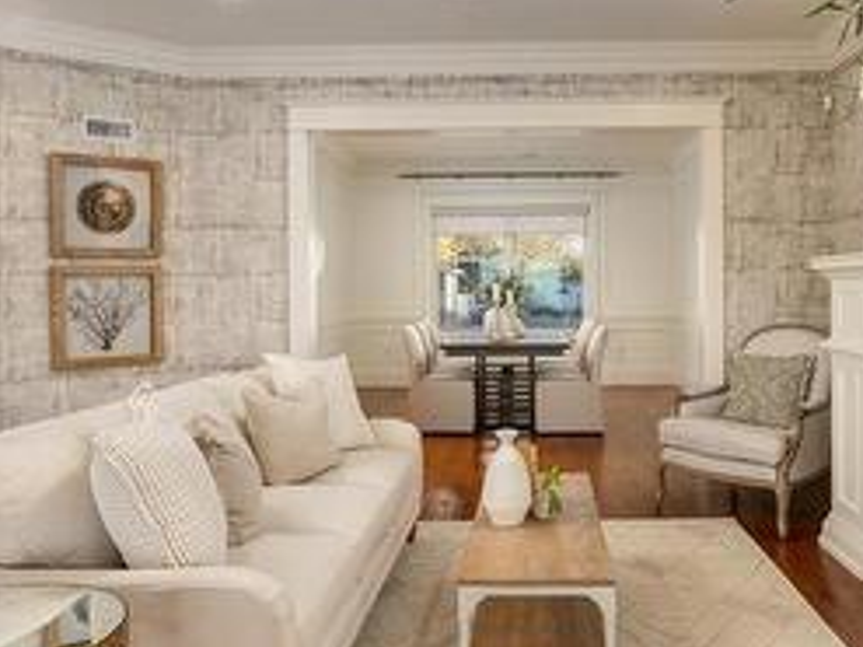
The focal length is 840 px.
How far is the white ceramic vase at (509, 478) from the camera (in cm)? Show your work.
Edge pixels: (510, 428), (503, 527)
Real span ≈ 34.0 cm
Span in the image = √((510 - 503)² + (527 - 428)²) = 99 px
Depth = focal length · real span / span in the image = 840 · 34.0 / 99 = 288.5 cm
